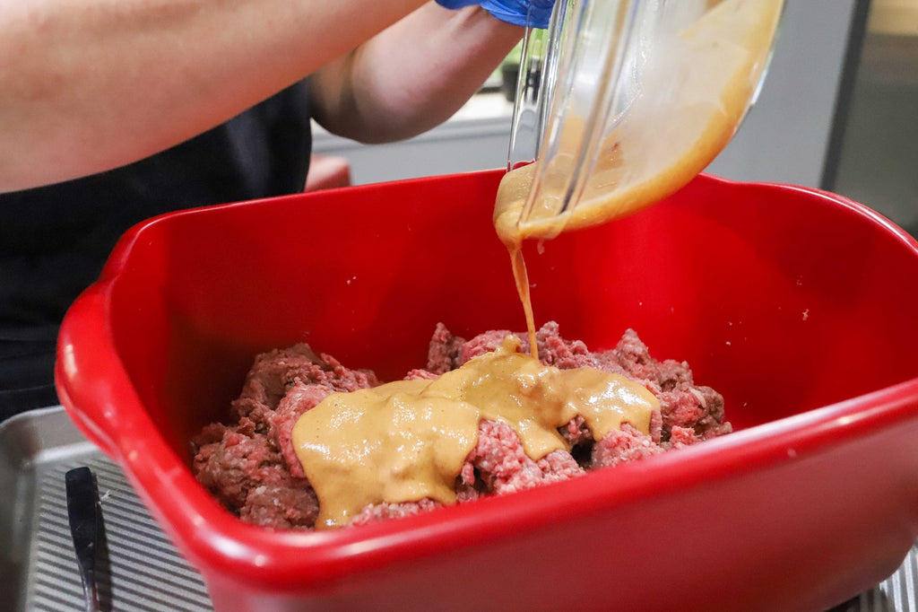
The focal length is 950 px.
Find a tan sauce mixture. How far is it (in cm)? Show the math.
Location: (447, 427)
Endpoints: (304, 463), (643, 386)
Apparent span = √((643 - 304)² + (463 - 386)²) = 348 px
True span ≈ 16.5 cm
Distance = focal length × true span / apparent span = 950 × 16.5 / 348 = 45.0 cm
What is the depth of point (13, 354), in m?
0.553
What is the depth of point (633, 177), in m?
0.419
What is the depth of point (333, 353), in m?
0.570
